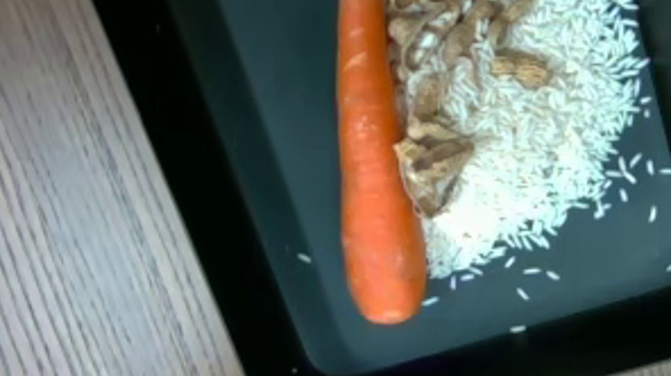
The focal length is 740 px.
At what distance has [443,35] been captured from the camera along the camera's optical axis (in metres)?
0.261

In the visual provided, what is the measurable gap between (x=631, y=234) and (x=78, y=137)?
0.224m

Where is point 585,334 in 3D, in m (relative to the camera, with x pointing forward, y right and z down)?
(0.284, 0.101, 0.059)

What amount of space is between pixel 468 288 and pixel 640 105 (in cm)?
10.0

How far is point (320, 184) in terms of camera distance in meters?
0.298

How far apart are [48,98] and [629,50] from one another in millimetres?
226

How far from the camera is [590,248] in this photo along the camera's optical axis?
0.283 meters

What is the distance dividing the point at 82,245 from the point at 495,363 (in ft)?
0.578

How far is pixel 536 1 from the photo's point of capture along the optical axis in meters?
0.262

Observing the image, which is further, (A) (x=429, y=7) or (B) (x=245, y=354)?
(B) (x=245, y=354)

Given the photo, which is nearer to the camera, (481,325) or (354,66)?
(354,66)

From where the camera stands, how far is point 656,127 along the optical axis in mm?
270

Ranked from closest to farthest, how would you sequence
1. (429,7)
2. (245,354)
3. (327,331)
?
(429,7), (245,354), (327,331)

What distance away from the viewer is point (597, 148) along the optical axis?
0.893 ft

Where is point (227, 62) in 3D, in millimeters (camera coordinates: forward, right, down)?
(294, -39, -48)

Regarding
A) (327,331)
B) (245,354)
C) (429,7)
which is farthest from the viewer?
(327,331)

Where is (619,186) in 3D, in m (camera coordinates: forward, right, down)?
(0.276, 0.112, -0.001)

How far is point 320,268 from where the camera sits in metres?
0.305

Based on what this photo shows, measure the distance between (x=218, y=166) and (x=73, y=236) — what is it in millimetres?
72

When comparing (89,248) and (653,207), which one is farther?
(89,248)

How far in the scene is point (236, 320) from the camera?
0.287 m

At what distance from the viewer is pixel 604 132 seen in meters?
0.271

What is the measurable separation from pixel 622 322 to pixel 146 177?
0.200 metres
